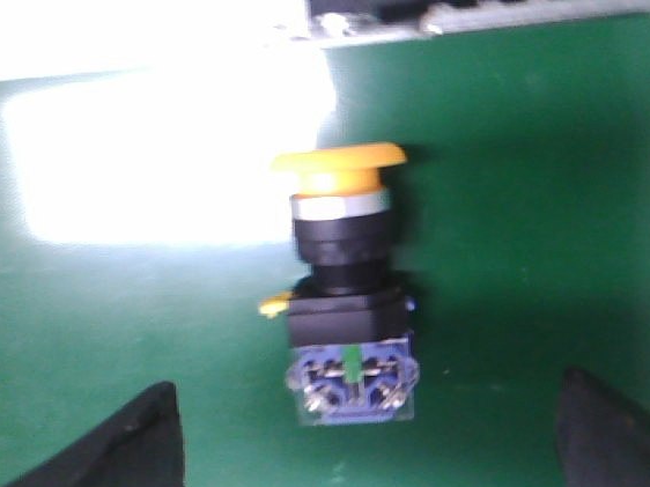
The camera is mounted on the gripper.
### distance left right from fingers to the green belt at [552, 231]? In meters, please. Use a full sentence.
To line the gripper up with the green belt at [552, 231], it needs to move 0.058 meters to the right.

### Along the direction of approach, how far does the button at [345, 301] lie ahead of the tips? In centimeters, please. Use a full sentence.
Only counting the approach direction, the button at [345, 301] is forward of the fingertip plane by 5.4 centimeters.

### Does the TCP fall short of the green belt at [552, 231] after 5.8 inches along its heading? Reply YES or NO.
NO

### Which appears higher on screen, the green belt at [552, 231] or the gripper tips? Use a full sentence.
The green belt at [552, 231] is higher in the image.

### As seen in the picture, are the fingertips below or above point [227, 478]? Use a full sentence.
In the picture, the fingertips are above point [227, 478].

